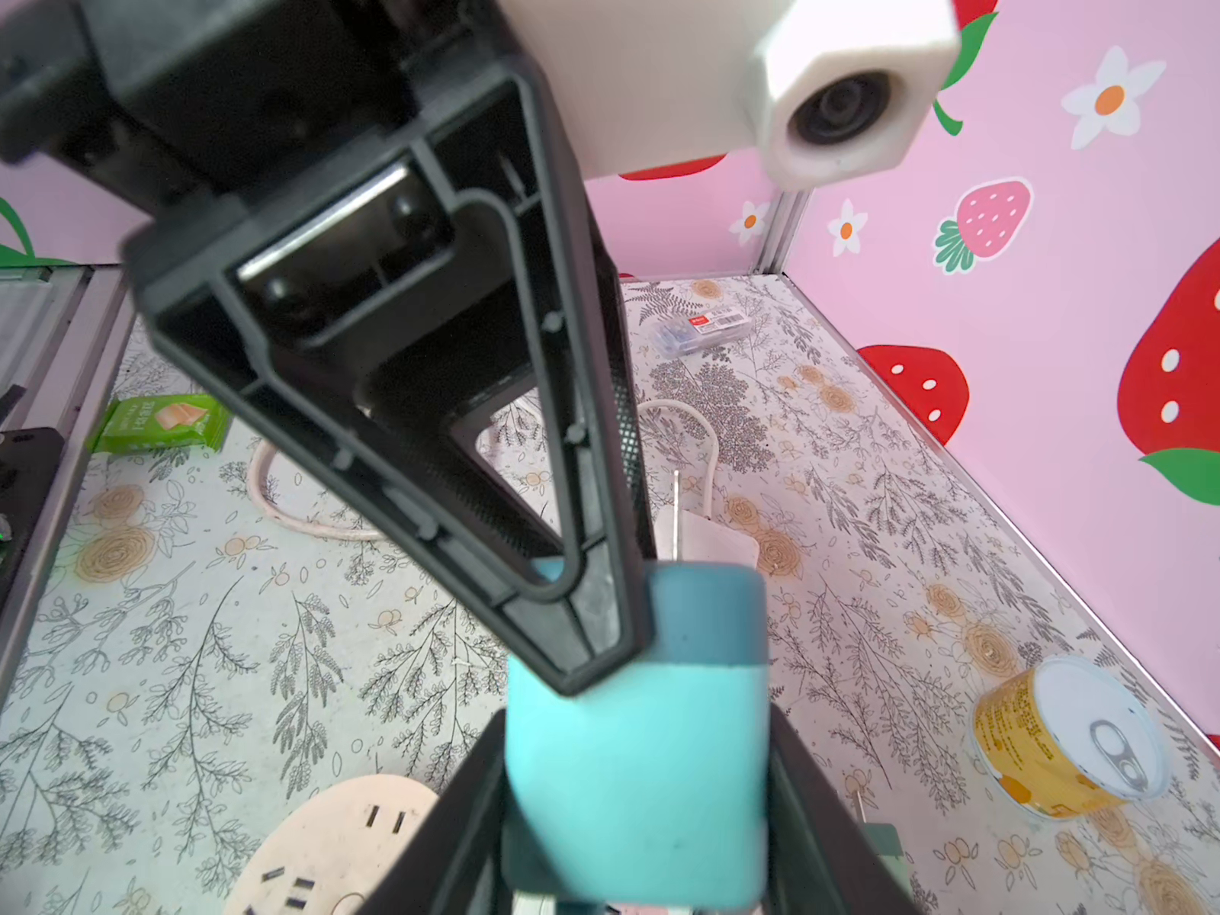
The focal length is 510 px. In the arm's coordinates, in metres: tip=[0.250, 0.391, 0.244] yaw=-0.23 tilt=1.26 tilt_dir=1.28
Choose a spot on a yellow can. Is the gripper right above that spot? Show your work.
Yellow can: pixel (1069, 741)
Going straight down, the gripper lands at: (630, 738)
Error right in the image ≈ 0.286 m
Error up in the image ≈ 0.062 m
Image right, in the arm's axes = (cos(yaw), sin(yaw)) = (cos(-0.23), sin(-0.23)) = (0.974, -0.228)
Image up, in the arm's axes = (-sin(yaw), cos(yaw)) = (0.228, 0.974)
Move = error right × image right + error up × image up = 0.286 × (0.974, -0.228) + 0.062 × (0.228, 0.974) = (0.293, -0.005) m
Target = tip + move = (0.250, 0.391) + (0.293, -0.005) = (0.543, 0.386) m
Length of the move = √(0.293² + (-0.005)²) = 0.293 m
Lined up (within 0.02 m)? 0.293 ≥ 0.02, so no
